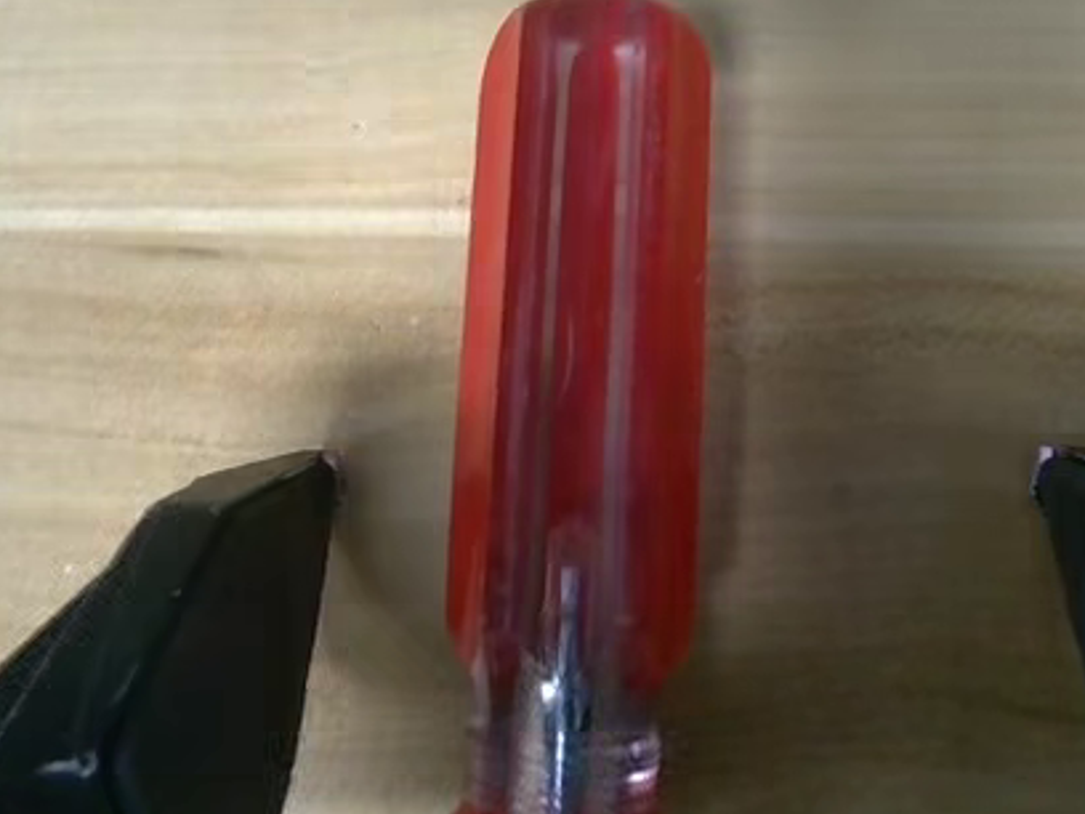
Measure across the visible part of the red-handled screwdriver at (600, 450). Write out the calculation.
True size ≈ 2.2 cm
Opposite edges: (456, 442), (701, 457)
Size in the image = √((701 − 456)² + (457 − 442)²) = 245 px
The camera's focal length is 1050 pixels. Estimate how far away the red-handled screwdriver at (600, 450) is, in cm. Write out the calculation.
Distance = focal length × true size / size in the image = 1050 × 2.2 / 245 = 9.4 cm
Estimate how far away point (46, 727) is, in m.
0.061
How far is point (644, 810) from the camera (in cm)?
8.9
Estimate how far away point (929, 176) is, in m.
0.111
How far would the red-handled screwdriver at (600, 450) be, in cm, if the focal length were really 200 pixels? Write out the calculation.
Distance = focal length × true size / size in the image = 200 × 2.2 / 245 = 1.8 cm
